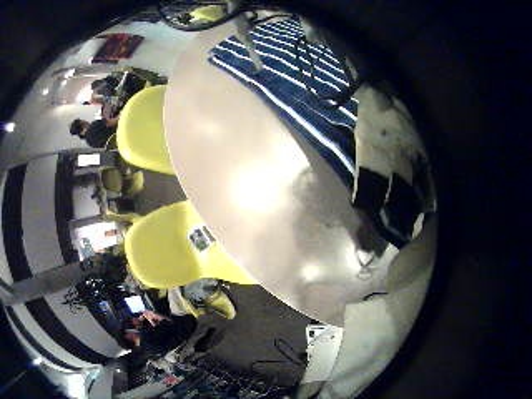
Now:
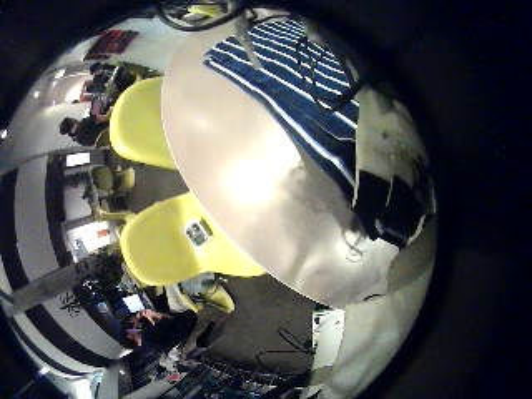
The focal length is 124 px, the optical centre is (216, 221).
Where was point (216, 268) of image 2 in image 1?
[218, 274]
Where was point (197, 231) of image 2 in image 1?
[200, 237]
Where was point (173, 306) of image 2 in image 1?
[174, 310]
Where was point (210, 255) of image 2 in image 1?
[212, 261]
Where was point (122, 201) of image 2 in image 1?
[130, 204]
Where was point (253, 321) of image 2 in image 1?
[254, 329]
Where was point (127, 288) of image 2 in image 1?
[129, 288]
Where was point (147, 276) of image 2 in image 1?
[148, 278]
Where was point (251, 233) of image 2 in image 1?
[243, 242]
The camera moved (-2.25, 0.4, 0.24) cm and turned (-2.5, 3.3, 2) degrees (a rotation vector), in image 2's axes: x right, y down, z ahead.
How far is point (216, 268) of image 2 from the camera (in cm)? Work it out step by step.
Match in image 1: (218, 274)
Lens distortion: small
Without the rotation = (218, 274) rotated by (2.5, -3.3, -2) degrees = (213, 268)
Shift in x = 213 - 216 = -3 px, too small to triangulate
Depth by eye ≈ 68.9 cm
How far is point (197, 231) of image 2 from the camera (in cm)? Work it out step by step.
Match in image 1: (200, 237)
Lens distortion: small
Without the rotation = (200, 237) rotated by (2.5, -3.3, -2) degrees = (193, 232)
Shift in x = 193 - 197 = -4 px, too small to triangulate
Depth by eye ≈ 68.9 cm
